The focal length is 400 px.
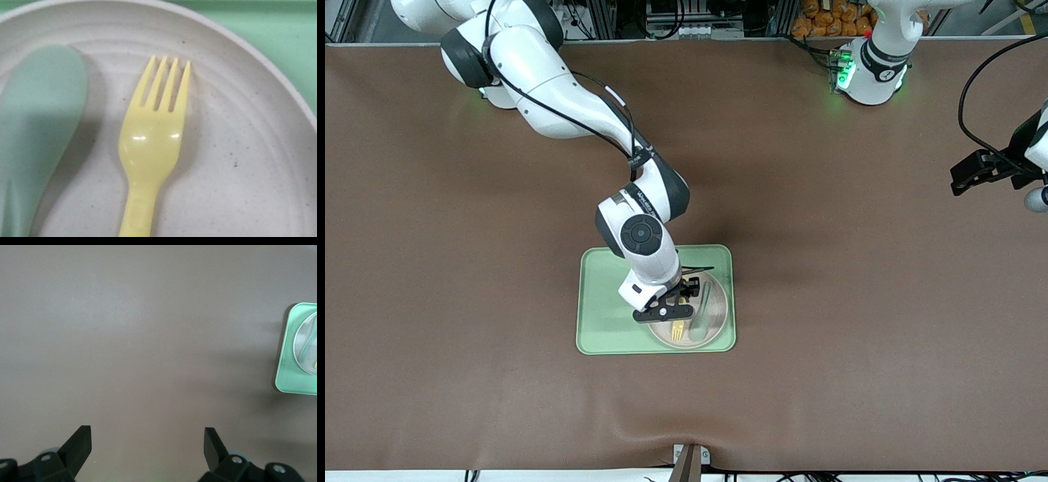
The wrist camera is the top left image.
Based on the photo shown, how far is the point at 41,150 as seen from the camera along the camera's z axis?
0.535 ft

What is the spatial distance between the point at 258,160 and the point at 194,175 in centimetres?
2.8

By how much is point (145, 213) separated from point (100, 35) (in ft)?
0.255

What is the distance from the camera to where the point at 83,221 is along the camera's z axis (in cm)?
17.8

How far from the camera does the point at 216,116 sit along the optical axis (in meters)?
0.168

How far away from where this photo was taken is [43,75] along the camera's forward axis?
0.544 ft

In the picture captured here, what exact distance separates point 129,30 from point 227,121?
56 mm

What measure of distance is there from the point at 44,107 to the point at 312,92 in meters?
0.113

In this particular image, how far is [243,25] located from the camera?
0.176 meters

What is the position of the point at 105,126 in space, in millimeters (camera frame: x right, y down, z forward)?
(-23, 4, 177)

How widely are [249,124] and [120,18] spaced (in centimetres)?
6.8

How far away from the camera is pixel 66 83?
0.544 feet

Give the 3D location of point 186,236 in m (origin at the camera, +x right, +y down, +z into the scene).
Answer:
(0.013, 0.052, 0.169)

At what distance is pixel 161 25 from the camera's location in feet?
0.526

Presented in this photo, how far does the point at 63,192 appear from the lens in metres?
0.180

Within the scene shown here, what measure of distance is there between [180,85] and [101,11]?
43 millimetres

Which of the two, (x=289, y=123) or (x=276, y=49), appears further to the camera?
(x=276, y=49)

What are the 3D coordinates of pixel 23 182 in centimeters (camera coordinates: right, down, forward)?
(-5.5, 2.7, 16.5)

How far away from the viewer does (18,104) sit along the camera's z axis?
0.536 ft

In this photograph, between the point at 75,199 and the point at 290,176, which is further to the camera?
the point at 75,199
